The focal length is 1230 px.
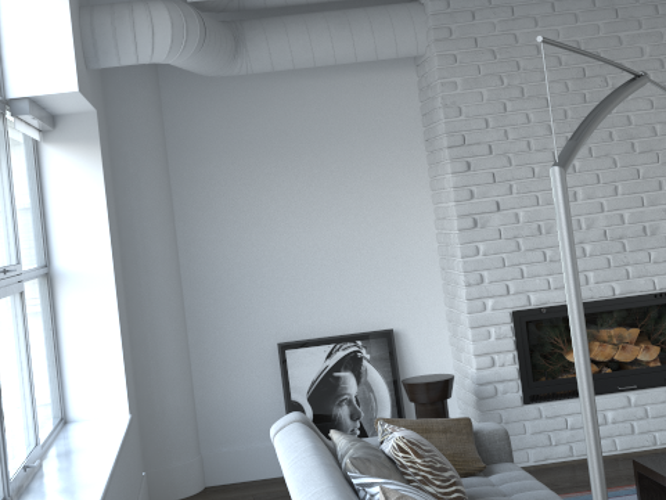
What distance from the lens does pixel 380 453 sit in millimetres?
4324

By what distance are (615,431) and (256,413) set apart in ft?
6.65

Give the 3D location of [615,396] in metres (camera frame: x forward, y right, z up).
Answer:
(6.90, 1.55, -0.80)

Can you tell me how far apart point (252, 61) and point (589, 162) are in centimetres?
195

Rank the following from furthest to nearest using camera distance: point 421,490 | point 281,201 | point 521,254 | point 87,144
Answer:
1. point 281,201
2. point 521,254
3. point 87,144
4. point 421,490

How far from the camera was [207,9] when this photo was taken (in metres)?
6.71

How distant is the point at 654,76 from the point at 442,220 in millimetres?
1437

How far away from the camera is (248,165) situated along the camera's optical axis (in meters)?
7.25

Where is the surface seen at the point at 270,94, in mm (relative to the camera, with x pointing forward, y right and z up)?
(7256, -371, 923)

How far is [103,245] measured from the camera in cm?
629

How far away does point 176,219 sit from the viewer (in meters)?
7.21

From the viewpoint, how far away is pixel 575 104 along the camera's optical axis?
686cm

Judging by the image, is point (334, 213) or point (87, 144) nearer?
point (87, 144)

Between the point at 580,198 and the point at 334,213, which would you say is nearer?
the point at 580,198

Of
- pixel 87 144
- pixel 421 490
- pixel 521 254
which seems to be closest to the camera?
pixel 421 490

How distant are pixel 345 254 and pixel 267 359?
30.2 inches

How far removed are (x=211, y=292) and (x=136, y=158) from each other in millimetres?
921

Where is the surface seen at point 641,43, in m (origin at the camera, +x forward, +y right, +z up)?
(6.89, 1.73, 1.16)

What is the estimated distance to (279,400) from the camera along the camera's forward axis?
730 centimetres

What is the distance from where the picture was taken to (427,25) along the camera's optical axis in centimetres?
682

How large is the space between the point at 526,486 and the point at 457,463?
365mm

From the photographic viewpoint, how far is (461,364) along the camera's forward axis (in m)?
7.18
